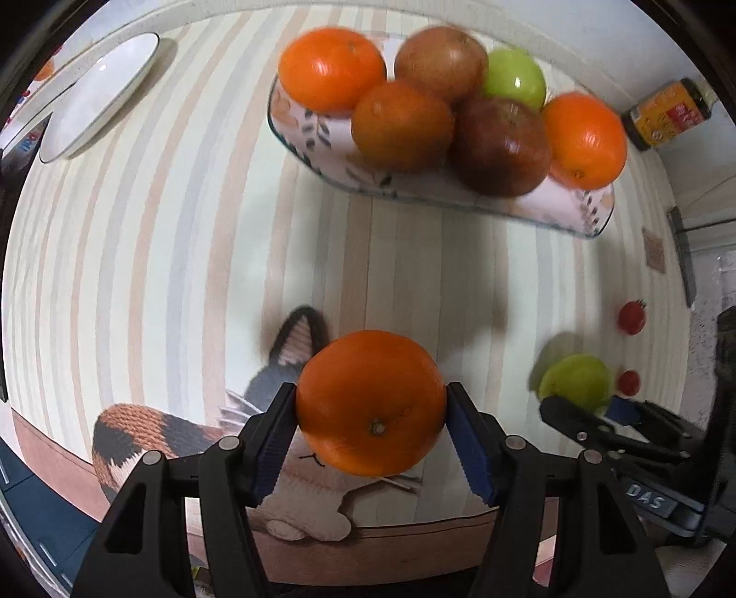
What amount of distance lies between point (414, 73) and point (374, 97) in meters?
0.052

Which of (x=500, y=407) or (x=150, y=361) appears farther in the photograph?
(x=500, y=407)

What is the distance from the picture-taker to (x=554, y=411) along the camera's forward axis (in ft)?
0.446

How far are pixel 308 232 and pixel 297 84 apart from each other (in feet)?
0.286

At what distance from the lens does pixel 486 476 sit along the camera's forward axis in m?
0.061

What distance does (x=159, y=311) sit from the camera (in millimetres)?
141

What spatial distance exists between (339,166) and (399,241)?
56 mm

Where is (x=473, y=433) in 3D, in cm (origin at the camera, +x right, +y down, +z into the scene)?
(3.1, 3.6, 7.6)

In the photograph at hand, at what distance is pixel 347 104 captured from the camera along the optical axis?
0.408 ft

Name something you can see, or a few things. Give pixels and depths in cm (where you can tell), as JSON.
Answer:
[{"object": "green apple", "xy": [514, 76]}, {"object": "striped tablecloth", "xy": [152, 257], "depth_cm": 14.0}, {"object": "round orange tangerine", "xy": [370, 403], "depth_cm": 8.8}, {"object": "yellow label", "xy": [669, 115]}, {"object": "leaf-patterned oval plate", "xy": [593, 215], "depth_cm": 16.2}, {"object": "white empty dish", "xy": [99, 94]}]

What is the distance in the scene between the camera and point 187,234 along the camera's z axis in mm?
144

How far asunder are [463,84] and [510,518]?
193 mm

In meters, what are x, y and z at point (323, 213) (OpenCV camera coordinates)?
(-0.027, -0.058, 0.156)

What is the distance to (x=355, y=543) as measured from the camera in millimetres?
154

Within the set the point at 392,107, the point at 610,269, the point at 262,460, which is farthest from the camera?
the point at 610,269

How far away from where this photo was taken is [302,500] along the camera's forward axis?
0.150 m

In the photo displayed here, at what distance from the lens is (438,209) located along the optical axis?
6.50 inches

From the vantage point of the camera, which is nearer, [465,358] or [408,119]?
[408,119]
